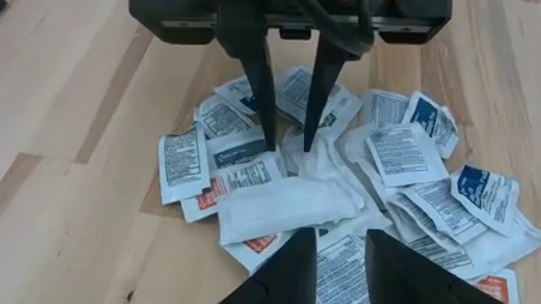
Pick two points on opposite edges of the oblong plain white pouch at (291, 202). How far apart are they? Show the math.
Physical size ≈ 7.8 cm
Opposite edges: (219, 218), (344, 192)
Apparent size = √((344 - 219)² + (218 - 192)²) = 128 px
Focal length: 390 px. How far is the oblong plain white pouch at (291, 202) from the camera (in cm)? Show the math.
Distance from the camera = focal length × physical size / apparent size = 390 × 7.8 / 128 = 23.8 cm
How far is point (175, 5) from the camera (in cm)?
21.9
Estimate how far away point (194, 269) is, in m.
0.215
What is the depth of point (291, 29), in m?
0.248
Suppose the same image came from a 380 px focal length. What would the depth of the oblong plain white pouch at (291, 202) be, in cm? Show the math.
Distance from the camera = focal length × physical size / apparent size = 380 × 7.8 / 128 = 23.2 cm
